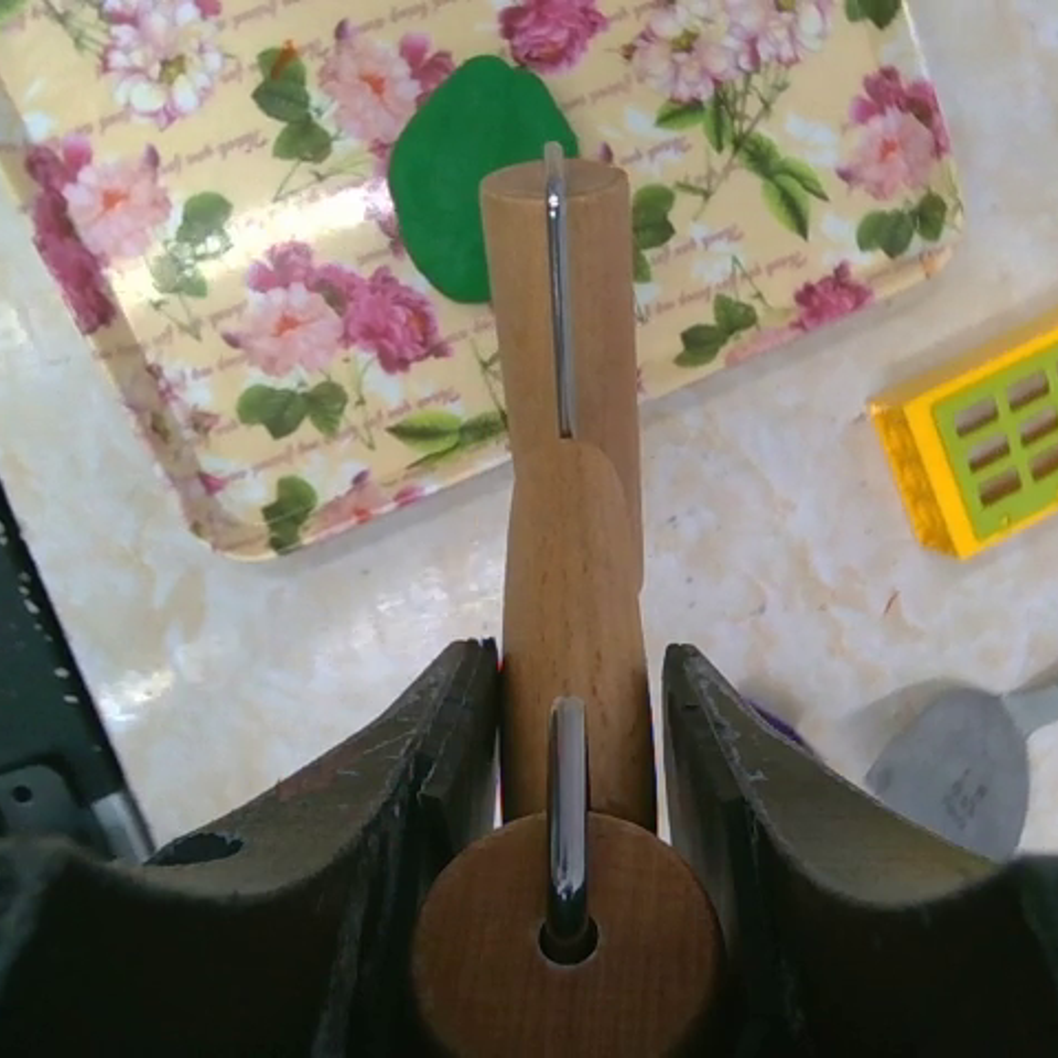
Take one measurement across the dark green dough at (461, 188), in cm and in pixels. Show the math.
Physical size ~ 7.3 cm
Endpoints: (416, 263), (532, 72)
Size in pixels = sqrt((532 - 416)**2 + (263 - 72)**2) = 223 px
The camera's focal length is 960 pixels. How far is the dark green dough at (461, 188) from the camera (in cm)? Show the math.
Depth = focal length * physical size / size in pixels = 960 * 7.3 / 223 = 31.4 cm
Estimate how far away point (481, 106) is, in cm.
31.2
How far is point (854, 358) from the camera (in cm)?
36.4
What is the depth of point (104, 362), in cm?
30.3
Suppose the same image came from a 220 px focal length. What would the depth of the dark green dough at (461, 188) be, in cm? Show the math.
Depth = focal length * physical size / size in pixels = 220 * 7.3 / 223 = 7.2 cm
